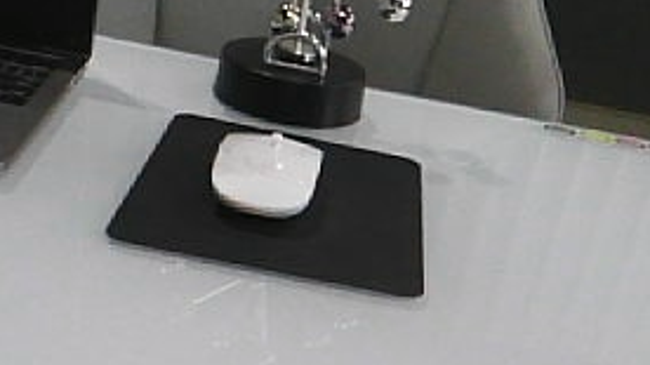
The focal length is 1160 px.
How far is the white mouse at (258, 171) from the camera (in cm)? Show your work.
Actual size ≈ 5.7 cm
Endpoints: (214, 160), (314, 185)
Size in pixels = sqrt((314 - 214)^2 + (185 - 160)^2) = 103 px
Depth = focal length * actual size / size in pixels = 1160 * 5.7 / 103 = 64.2 cm
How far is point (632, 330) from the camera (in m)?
0.601
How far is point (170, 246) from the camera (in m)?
0.578
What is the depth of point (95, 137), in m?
0.695
